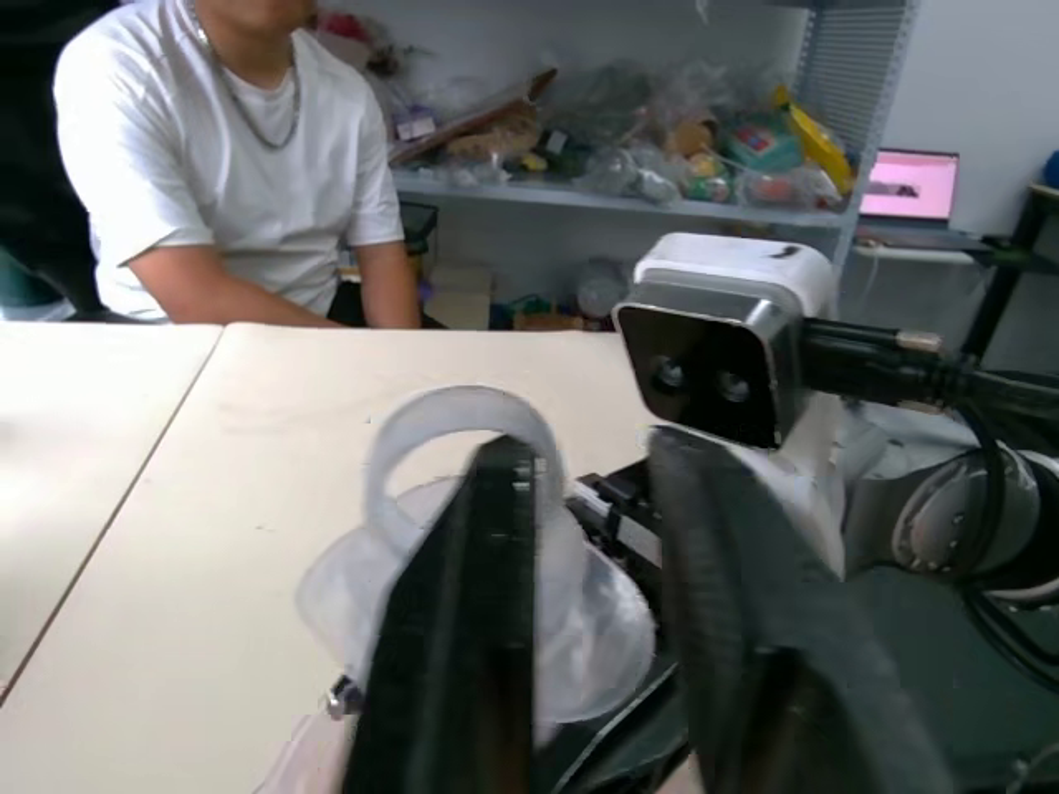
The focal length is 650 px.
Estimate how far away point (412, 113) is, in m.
1.500
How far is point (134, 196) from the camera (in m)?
0.740
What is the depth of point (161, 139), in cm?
77.5
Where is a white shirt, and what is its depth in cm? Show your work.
Pixel: (167, 166)
Endpoints: (65, 160), (385, 154)
Apparent span = √((385 - 65)² + (160 - 154)²) = 320 px
True span ≈ 39.1 cm
Distance from the camera = focal length × true span / apparent span = 650 × 39.1 / 320 = 79.4 cm
